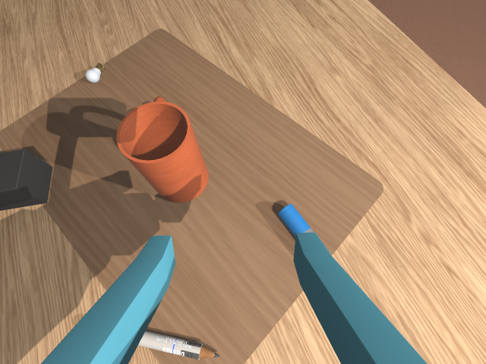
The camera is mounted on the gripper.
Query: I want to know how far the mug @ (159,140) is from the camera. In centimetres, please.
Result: 31.6 centimetres.
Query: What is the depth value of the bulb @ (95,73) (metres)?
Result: 0.413 metres.
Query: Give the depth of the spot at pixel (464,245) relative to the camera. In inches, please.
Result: 11.9 inches.
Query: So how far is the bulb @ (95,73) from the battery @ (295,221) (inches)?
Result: 15.1 inches.
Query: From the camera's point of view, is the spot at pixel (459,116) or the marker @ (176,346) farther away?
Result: The spot at pixel (459,116).
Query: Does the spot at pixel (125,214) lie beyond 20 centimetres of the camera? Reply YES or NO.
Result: YES.
